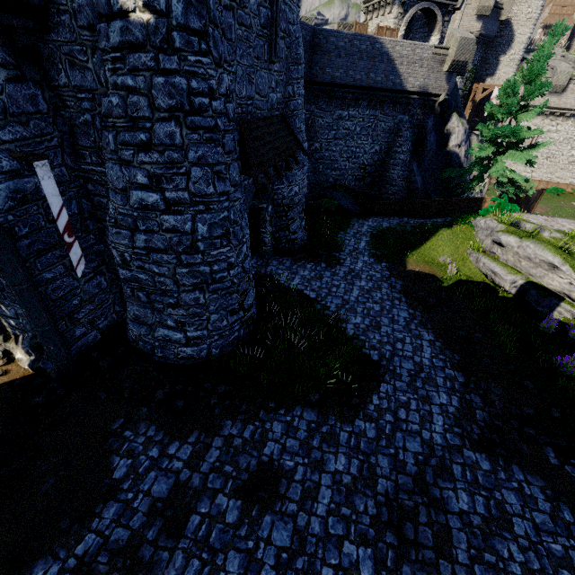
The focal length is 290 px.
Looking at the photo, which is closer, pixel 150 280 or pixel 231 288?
pixel 150 280

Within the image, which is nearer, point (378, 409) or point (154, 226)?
point (154, 226)

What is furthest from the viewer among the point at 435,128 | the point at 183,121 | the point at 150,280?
the point at 435,128

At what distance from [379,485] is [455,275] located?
38.9 ft

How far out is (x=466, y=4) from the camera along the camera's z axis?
30141 millimetres

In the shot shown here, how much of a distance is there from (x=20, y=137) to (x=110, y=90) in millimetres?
2295

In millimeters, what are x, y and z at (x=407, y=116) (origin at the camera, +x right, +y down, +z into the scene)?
(8970, -12799, 21500)

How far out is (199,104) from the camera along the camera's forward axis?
6.20m

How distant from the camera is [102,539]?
559 cm

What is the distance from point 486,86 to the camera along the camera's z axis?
32.4 m

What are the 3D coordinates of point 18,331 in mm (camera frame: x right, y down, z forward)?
(-7831, 1268, 8367)

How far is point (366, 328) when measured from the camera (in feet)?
36.3

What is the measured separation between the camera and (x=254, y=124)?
31.2 ft

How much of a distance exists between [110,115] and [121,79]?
0.84 meters

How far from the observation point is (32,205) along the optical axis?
22.5 ft

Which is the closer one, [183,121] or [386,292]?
[183,121]

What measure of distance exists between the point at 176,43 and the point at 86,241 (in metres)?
5.82

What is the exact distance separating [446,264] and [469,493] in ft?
38.7

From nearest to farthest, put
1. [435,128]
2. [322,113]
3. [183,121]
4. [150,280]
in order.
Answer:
[183,121] → [150,280] → [322,113] → [435,128]

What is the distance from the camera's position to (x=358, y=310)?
12.0m

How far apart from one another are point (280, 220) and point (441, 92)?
652 inches

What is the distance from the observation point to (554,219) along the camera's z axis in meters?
18.3

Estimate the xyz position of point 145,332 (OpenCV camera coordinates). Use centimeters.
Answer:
(-452, 145, 918)
